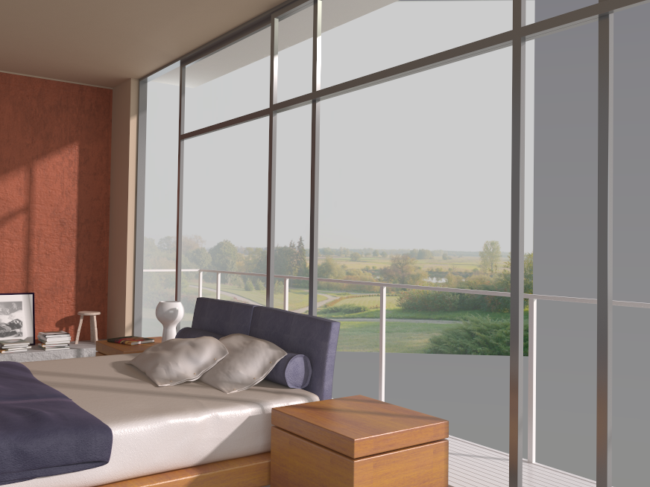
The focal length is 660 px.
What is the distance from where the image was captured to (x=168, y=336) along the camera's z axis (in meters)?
5.12

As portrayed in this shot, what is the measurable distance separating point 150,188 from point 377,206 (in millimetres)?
8353

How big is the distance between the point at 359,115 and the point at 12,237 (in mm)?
18199

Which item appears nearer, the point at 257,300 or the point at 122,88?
the point at 122,88

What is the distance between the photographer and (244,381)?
11.8 ft

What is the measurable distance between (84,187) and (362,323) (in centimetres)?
1733

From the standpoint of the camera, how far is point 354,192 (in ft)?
78.4

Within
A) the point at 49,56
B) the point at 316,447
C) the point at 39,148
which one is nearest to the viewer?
the point at 316,447

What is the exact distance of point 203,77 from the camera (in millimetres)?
7006

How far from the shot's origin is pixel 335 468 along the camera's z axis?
2.80 metres

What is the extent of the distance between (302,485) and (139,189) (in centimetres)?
482

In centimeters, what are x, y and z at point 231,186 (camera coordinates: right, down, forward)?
(-343, -209, 2407)

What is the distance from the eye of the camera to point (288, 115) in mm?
24009

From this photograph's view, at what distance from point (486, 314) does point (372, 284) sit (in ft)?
63.5

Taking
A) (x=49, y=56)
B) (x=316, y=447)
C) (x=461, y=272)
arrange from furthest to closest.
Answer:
(x=461, y=272), (x=49, y=56), (x=316, y=447)

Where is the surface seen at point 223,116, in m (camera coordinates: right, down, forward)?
(-3.74, -4.67, 24.10)

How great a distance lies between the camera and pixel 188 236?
79.1ft

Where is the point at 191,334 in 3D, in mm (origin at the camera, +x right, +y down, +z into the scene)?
(-920, 631, 4556)

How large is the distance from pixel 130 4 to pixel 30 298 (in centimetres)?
359

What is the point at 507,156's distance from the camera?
23664 mm

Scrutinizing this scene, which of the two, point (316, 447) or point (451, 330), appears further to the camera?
point (451, 330)

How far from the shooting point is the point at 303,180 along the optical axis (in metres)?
24.0

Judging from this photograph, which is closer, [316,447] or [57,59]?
[316,447]
